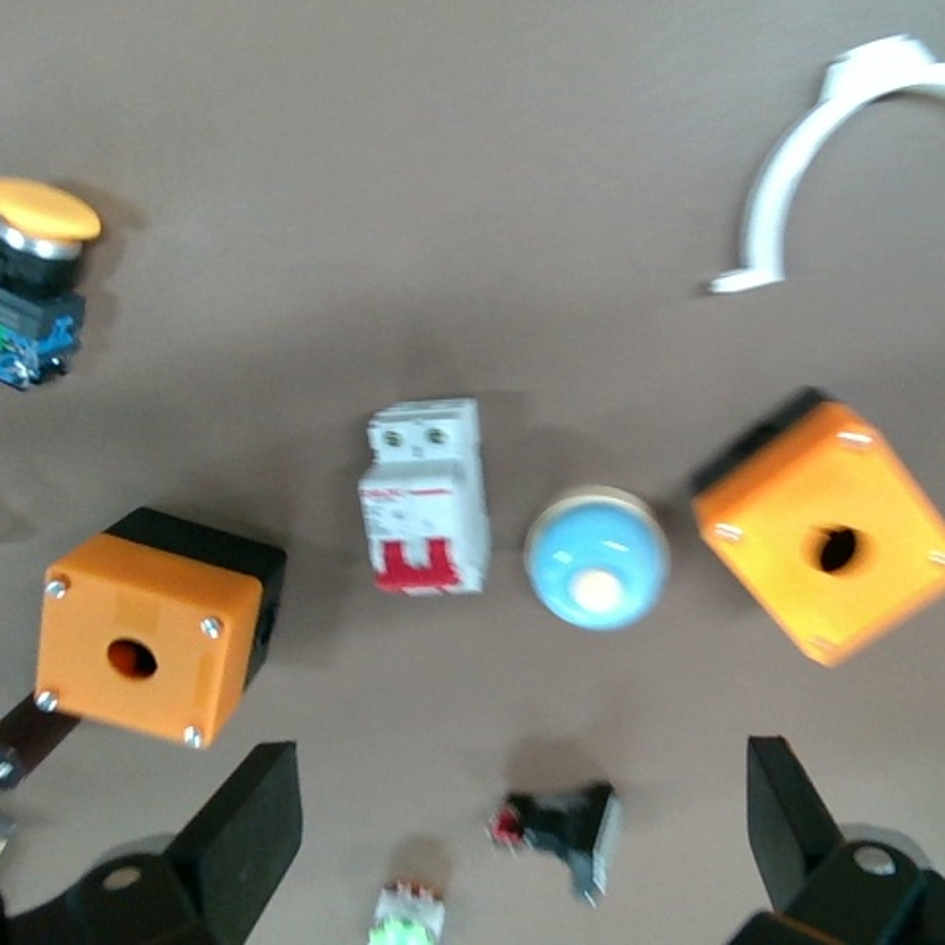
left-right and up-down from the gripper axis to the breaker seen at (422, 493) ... Left: 1.8 in / up: 1.5 in.
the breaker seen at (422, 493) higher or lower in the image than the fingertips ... Higher.
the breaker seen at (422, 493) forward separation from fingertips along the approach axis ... 5.3 in.
